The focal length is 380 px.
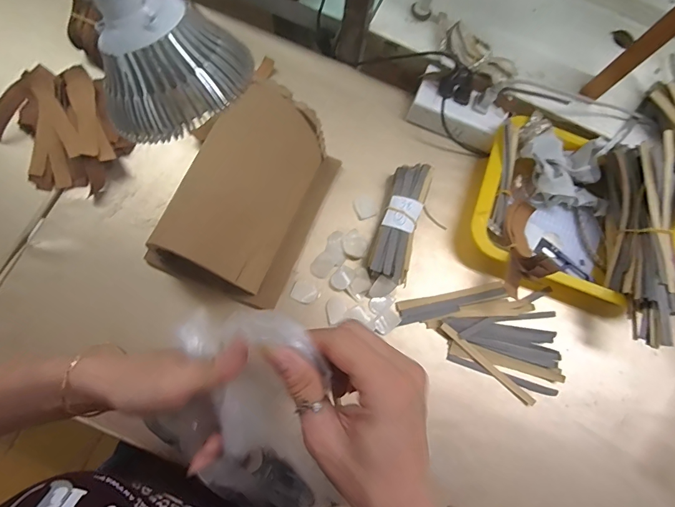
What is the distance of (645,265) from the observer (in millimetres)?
420

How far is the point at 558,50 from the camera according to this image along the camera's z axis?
0.53 metres

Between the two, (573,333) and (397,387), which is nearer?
(397,387)

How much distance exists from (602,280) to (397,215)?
268 mm

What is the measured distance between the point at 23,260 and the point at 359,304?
1.250 feet

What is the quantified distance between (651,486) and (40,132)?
0.79 metres

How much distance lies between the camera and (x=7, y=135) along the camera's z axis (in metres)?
0.46

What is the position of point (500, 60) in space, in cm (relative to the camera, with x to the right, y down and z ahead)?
(20.7, -24.6, 49.1)

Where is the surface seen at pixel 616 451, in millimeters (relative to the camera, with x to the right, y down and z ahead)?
(309, 219, 426)

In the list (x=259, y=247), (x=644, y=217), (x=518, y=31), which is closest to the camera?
(x=259, y=247)

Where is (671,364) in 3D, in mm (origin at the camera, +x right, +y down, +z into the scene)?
(405, 135, 466)

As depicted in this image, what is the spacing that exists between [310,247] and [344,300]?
2.94 inches

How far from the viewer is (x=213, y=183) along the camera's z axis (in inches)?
15.40

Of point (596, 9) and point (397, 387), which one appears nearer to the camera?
point (397, 387)

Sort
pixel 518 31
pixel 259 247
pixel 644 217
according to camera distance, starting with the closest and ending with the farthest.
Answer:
pixel 259 247 → pixel 644 217 → pixel 518 31

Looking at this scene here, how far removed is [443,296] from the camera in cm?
46.1

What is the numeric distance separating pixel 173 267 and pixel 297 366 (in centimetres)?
29.0

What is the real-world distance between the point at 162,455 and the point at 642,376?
54.8cm

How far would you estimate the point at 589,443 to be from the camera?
428mm

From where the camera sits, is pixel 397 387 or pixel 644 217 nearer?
pixel 397 387

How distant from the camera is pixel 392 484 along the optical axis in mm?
197

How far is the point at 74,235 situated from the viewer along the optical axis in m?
0.45

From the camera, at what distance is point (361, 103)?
514 millimetres
